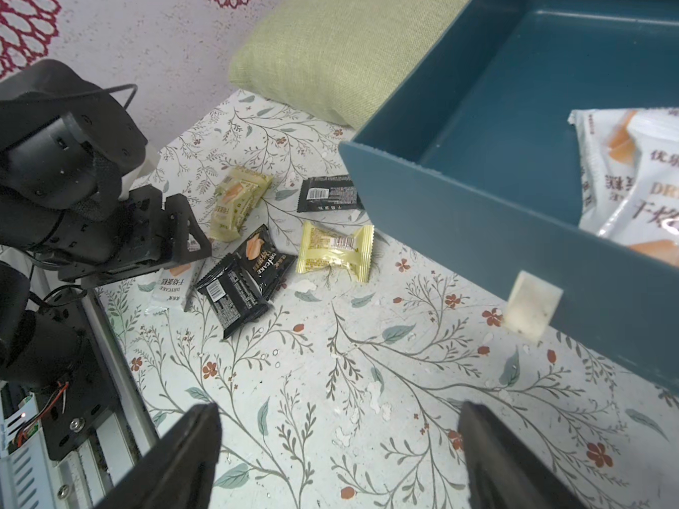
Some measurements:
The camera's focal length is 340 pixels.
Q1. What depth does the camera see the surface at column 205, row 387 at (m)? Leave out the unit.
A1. 0.337

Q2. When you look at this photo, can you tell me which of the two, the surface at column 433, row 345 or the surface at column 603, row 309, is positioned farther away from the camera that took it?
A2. surface at column 433, row 345

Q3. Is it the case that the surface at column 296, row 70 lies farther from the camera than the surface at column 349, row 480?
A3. yes

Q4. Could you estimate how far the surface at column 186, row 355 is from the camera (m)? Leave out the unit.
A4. 0.360

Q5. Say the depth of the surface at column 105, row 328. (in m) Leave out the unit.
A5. 0.408

